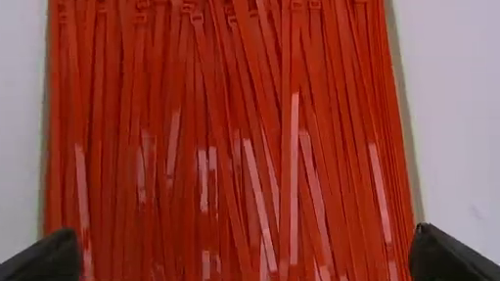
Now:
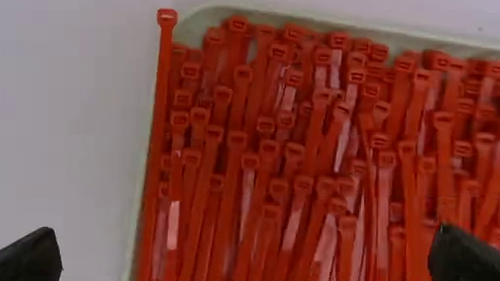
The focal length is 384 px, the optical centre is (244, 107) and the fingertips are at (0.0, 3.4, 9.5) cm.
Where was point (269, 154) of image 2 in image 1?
out of view
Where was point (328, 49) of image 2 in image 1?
out of view
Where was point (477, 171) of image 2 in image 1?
out of view
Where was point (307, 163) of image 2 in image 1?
out of view
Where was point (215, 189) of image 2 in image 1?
[100, 10]
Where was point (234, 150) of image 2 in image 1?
out of view
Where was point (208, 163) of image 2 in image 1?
out of view
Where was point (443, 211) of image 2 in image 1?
[259, 4]
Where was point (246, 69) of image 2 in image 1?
out of view
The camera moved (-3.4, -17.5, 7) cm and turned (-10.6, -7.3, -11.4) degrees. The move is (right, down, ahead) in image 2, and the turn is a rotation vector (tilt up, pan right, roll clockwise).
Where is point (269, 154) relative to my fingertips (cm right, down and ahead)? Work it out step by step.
Same point in image 1: out of view, so can't triangulate
Depth by eye ≈ 19.2 cm
Right of the camera = (x - centre x) · depth / focal length = (269 - 244) · 19.2 / 384 = 1.2 cm
Down from the camera = (y - centre y) · depth / focal length = (154 - 107) · 19.2 / 384 = 2.4 cm
From the fingertips = (right, down, depth) - fingertips = (1.2, 2.4, 19.2) - (0.0, 3.4, 9.5) = (1.2, -1.0, 9.7) cm
Between the fingers? no
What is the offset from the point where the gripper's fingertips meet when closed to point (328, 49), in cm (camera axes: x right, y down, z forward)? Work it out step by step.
Same point in image 1: out of view, so can't triangulate
Depth by eye ≈ 19.4 cm
Right of the camera = (x - centre x) · depth / focal length = (328 - 244) · 19.4 / 384 = 4.2 cm
Down from the camera = (y - centre y) · depth / focal length = (49 - 107) · 19.4 / 384 = -2.9 cm
From the fingertips = (right, down, depth) - fingertips = (4.2, -2.9, 19.4) - (0.0, 3.4, 9.5) = (4.2, -6.3, 9.9) cm
Between the fingers? no
